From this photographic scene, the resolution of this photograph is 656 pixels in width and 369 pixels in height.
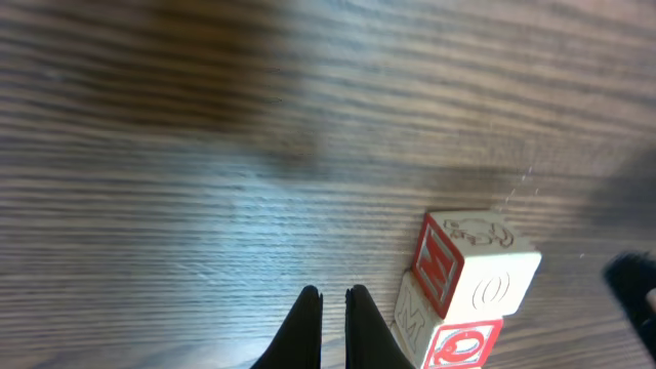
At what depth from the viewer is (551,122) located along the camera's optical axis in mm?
127

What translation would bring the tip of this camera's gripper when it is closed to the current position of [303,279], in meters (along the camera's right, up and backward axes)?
(-0.010, -0.006, -0.044)

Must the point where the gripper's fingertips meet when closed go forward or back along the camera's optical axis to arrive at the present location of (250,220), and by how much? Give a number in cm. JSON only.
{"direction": "forward", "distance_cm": 2.6}

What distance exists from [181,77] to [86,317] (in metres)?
0.102

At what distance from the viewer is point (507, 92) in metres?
0.117

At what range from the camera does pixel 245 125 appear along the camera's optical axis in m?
0.105

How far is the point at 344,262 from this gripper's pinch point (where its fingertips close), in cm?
4.5

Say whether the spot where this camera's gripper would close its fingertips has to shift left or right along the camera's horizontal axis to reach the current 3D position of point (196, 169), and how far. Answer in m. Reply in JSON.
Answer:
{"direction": "left", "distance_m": 0.042}

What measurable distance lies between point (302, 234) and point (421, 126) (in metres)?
0.059

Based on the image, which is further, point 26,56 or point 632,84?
point 632,84

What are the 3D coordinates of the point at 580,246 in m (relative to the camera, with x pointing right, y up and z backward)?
(0.126, -0.031, -0.165)

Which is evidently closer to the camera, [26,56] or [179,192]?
[26,56]

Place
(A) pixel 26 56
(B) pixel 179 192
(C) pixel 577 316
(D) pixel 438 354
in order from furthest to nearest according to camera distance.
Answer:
1. (C) pixel 577 316
2. (D) pixel 438 354
3. (B) pixel 179 192
4. (A) pixel 26 56

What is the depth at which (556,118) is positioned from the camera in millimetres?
126

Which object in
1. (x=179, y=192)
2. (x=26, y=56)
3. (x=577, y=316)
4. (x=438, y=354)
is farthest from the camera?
(x=577, y=316)

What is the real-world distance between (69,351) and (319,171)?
126mm

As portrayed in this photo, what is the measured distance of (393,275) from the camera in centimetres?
14.8

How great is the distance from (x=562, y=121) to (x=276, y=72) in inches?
4.32

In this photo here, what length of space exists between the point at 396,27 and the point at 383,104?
2.3 centimetres

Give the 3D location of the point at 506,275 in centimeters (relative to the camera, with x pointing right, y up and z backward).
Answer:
(6.2, -3.2, -11.6)

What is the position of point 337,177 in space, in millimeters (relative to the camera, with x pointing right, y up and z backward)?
(3, 3, -120)

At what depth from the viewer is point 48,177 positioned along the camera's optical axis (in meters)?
0.101

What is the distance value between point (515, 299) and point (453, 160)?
0.186ft

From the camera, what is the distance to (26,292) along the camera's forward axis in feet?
0.385

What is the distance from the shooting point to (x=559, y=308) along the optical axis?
0.611 ft

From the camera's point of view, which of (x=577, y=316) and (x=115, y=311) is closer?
(x=115, y=311)

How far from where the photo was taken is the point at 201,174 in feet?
0.360
